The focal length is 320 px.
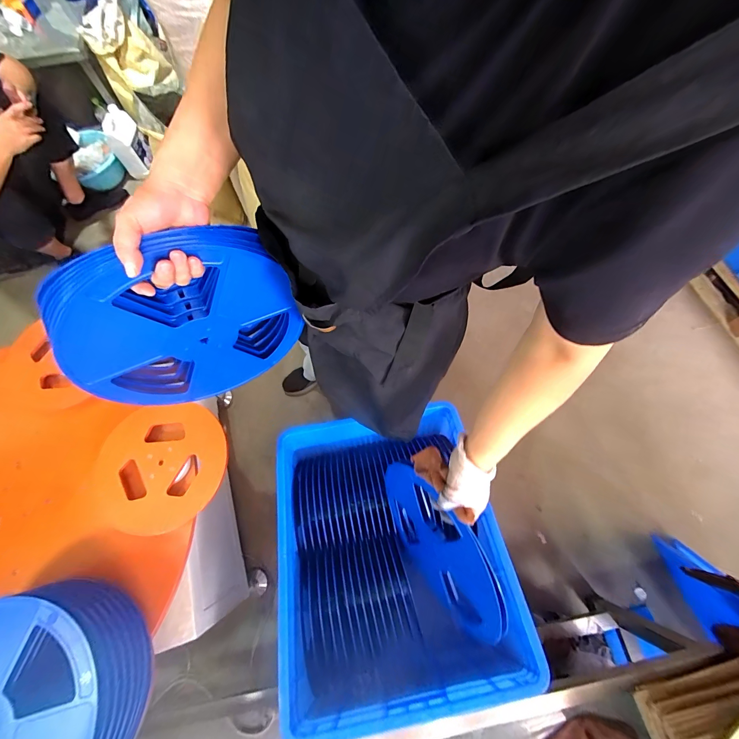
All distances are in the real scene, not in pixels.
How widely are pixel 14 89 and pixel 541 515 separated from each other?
2.278 metres

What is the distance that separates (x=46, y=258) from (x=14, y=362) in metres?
1.111

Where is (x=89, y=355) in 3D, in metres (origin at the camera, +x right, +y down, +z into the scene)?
(-0.344, -0.018, 0.396)

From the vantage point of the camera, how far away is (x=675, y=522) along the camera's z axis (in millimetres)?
1124

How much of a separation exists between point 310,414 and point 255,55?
1146mm

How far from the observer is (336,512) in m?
0.830

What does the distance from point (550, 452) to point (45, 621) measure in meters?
1.366

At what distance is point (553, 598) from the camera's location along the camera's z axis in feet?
3.319

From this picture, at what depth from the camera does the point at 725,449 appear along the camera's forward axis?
3.914 feet

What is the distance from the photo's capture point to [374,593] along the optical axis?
0.721 m

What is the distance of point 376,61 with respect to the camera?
0.164 metres

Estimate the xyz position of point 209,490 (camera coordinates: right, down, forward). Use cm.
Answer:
(-33.0, 25.0, 66.6)

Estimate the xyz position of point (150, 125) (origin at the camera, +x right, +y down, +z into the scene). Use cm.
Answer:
(-77.3, -86.1, 114.2)

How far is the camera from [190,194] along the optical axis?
0.346 metres

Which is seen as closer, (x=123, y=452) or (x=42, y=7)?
(x=123, y=452)

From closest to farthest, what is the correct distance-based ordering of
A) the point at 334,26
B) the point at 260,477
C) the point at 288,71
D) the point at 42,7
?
the point at 334,26 → the point at 288,71 → the point at 260,477 → the point at 42,7

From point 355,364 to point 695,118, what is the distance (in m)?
0.556

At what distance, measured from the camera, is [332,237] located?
0.801 feet

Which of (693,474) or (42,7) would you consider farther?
(42,7)

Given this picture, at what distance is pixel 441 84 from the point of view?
165 mm

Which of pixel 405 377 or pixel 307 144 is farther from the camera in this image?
pixel 405 377

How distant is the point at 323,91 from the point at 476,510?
0.507 metres

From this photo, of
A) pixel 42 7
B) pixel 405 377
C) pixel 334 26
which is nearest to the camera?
pixel 334 26
